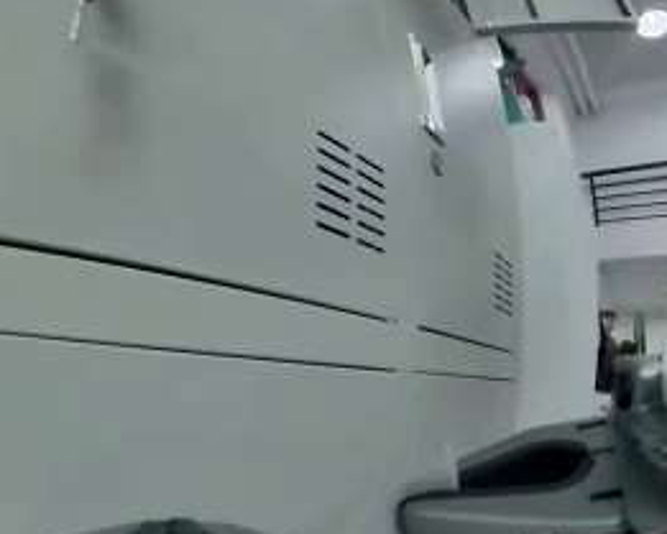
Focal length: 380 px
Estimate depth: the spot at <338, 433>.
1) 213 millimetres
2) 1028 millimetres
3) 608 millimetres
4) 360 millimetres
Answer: 1
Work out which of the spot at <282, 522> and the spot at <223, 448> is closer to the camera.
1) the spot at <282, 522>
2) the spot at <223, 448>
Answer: 2
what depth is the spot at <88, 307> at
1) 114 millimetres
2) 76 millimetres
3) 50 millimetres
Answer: 1
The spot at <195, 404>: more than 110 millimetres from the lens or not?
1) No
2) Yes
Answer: 2
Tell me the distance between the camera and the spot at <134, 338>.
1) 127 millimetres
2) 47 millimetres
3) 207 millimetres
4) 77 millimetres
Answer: 1
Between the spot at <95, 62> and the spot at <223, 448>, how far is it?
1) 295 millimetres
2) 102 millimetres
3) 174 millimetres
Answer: 3
